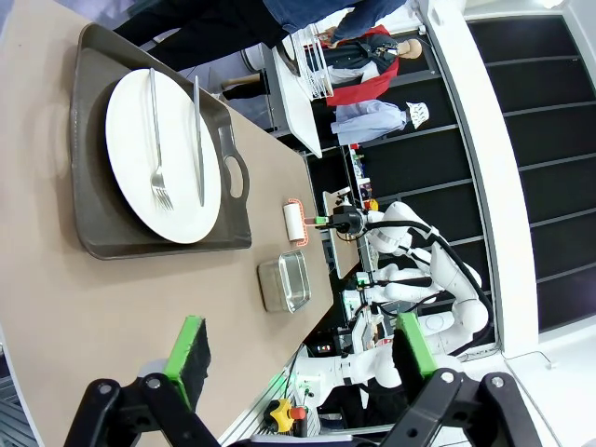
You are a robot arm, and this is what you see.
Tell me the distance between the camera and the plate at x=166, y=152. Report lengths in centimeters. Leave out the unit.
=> 44.4
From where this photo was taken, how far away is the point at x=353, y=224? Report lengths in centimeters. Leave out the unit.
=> 103.7
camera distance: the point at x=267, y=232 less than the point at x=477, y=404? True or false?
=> false
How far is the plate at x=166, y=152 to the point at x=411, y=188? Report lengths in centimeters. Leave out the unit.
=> 465.5
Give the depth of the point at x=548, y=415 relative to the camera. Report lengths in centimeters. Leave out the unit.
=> 207.7
